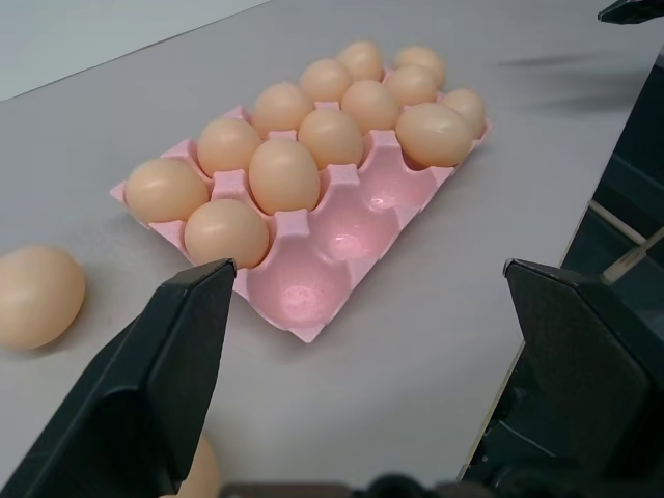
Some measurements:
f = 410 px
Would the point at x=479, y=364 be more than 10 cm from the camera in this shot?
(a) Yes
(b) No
a
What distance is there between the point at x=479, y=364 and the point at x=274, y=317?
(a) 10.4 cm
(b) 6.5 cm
a
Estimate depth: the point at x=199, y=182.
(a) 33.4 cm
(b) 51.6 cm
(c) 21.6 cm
c
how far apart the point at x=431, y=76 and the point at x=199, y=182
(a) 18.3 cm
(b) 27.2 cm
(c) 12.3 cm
a
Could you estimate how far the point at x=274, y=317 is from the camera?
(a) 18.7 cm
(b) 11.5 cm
a
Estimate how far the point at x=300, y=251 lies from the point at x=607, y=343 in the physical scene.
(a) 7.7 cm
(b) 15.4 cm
b
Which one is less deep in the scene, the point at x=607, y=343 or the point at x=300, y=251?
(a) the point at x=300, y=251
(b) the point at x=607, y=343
b
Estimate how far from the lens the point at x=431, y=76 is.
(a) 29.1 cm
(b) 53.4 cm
a
